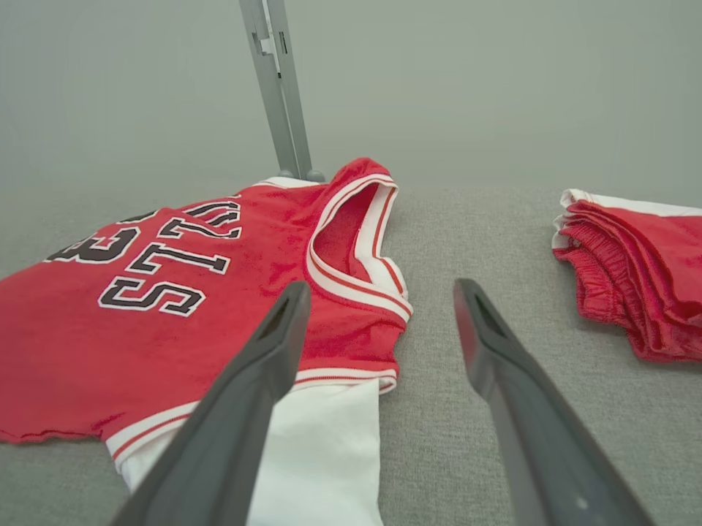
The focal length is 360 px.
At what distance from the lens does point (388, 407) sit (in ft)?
0.682

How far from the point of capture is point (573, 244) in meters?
0.291

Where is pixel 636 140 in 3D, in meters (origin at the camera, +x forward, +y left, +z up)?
(0.656, -0.555, 0.239)

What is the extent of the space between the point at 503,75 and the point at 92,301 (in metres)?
0.694

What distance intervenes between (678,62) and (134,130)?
108.2cm

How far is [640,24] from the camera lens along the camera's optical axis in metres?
0.546

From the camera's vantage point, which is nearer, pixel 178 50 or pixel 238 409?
pixel 238 409

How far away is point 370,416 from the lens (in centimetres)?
18.3

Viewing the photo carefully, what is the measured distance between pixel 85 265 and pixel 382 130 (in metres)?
0.590

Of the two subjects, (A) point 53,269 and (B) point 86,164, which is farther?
(B) point 86,164

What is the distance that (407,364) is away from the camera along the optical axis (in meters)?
0.227

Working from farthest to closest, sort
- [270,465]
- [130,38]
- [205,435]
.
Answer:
[130,38] → [270,465] → [205,435]

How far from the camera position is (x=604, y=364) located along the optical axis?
0.214 meters

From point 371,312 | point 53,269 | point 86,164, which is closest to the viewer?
point 371,312

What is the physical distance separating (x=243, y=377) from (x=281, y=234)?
9.38 inches

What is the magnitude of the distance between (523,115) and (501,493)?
0.682 meters

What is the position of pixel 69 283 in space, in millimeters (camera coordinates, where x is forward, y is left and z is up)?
(267, 207, -15)

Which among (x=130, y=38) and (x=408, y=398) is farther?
(x=130, y=38)

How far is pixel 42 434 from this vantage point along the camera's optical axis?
0.211 metres

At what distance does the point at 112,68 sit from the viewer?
0.735 meters

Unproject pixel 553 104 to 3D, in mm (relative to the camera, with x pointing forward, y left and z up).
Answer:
(643, -377, 296)

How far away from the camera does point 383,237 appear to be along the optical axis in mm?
336

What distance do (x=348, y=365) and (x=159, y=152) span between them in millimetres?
829
